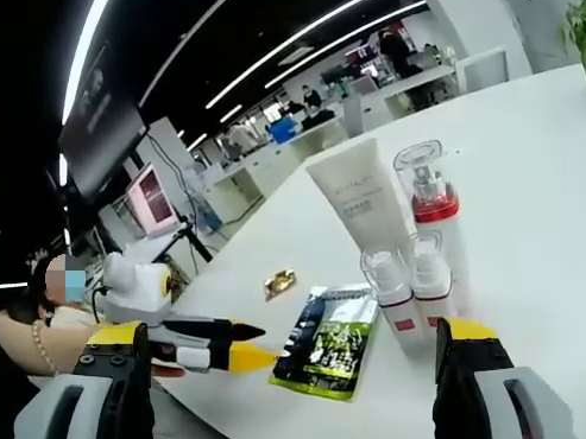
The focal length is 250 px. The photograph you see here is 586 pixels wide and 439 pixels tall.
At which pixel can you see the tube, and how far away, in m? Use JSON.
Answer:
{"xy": [358, 199], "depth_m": 0.197}

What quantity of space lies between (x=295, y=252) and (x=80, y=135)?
914 mm

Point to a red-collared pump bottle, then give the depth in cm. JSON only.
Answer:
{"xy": [432, 210], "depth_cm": 16.3}

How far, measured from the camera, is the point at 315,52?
462.3 centimetres

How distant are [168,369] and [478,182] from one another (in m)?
0.54

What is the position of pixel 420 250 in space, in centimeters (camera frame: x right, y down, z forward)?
(8.3, 2.1, 14.9)

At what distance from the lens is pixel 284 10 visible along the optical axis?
299.6 centimetres

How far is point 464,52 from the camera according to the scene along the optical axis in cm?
173.1

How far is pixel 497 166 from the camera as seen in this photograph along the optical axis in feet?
1.11

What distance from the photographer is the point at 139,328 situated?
0.304ft

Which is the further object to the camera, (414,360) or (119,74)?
(119,74)

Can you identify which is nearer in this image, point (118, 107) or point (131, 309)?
point (131, 309)

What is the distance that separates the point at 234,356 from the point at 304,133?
267.0cm

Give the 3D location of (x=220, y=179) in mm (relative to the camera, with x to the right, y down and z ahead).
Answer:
(-1119, -613, 3749)

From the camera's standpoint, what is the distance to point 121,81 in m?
0.52

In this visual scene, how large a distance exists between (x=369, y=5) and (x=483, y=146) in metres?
5.43

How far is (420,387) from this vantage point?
0.16 metres

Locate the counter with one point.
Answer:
(579, 214)

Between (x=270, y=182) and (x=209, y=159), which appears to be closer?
(x=270, y=182)

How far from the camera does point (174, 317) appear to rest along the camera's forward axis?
259 millimetres

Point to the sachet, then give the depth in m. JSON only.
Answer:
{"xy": [326, 343], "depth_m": 0.267}
